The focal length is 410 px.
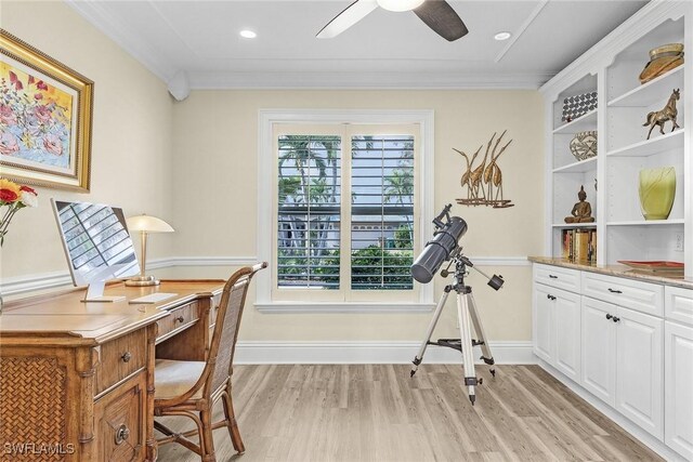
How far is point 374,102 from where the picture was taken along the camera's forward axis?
12.8 feet

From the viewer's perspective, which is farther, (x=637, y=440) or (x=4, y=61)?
(x=637, y=440)

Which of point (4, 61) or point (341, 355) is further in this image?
point (341, 355)

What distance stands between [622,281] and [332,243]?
228 cm

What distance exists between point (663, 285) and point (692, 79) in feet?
3.69

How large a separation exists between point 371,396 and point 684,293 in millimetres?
2010

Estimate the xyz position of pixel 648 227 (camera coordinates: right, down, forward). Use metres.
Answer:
(2.20, -0.02, 3.02)

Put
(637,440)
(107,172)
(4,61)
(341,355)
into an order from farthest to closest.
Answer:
(341,355)
(107,172)
(637,440)
(4,61)

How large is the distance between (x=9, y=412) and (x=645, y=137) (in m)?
3.83

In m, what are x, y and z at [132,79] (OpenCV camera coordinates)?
(-1.64, -1.16, 3.17)

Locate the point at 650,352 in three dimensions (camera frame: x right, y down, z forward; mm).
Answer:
(1649, 658, 2248)

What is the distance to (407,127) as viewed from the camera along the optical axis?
3912 mm

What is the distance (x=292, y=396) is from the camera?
3.06 meters

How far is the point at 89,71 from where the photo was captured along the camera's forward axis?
2.64 meters

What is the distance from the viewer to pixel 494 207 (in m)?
3.81

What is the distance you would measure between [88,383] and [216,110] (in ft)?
10.1

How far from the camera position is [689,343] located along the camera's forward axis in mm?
1995

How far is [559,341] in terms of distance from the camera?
10.7ft

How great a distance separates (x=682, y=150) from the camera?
2729mm

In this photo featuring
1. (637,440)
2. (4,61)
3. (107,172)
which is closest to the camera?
(4,61)

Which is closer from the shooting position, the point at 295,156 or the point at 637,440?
the point at 637,440

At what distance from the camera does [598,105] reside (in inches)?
121

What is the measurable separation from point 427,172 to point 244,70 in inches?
75.3
